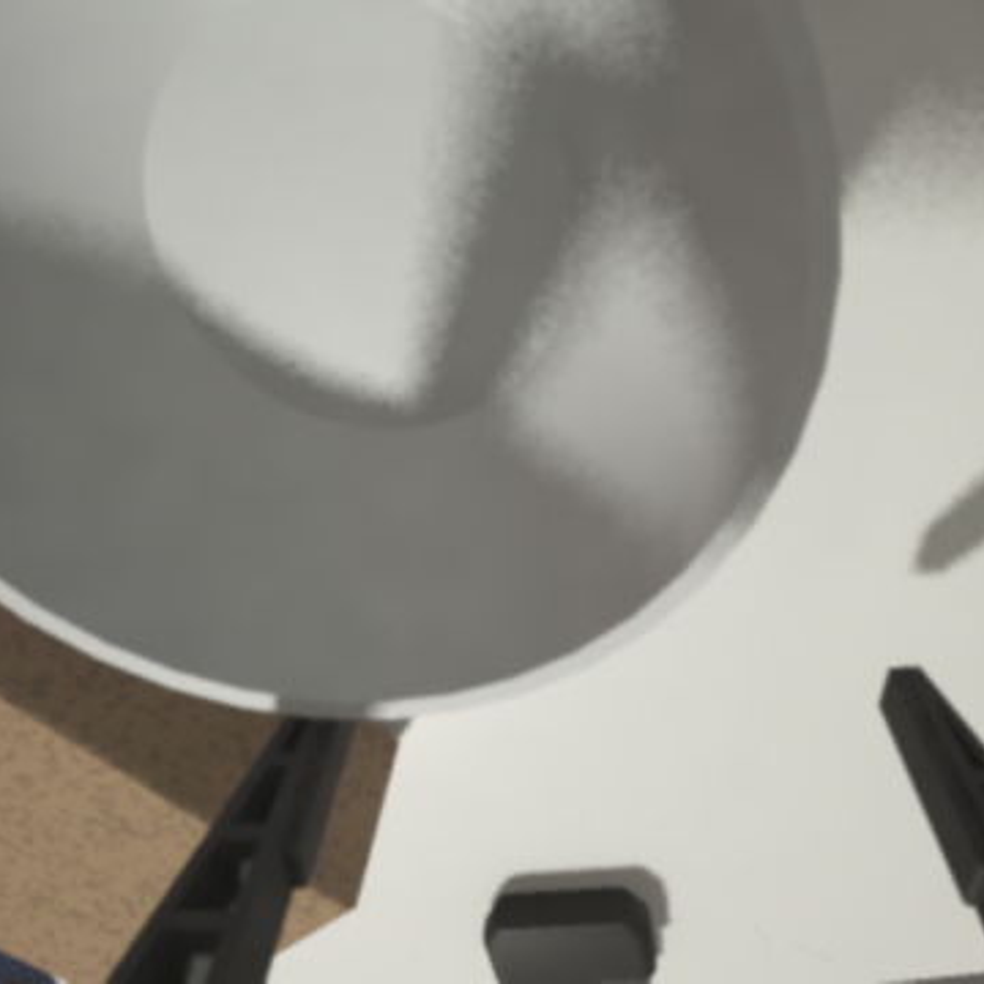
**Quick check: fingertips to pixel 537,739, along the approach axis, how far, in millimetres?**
About 19 millimetres, forward only.

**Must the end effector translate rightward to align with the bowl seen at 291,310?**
Nope.

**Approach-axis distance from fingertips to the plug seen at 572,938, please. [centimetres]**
0.9 centimetres from the fingertips.

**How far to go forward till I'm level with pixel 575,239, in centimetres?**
About 1.5 centimetres along the axis.

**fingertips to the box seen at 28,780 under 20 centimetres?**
Yep.

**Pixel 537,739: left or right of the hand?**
For pixel 537,739, it's left.

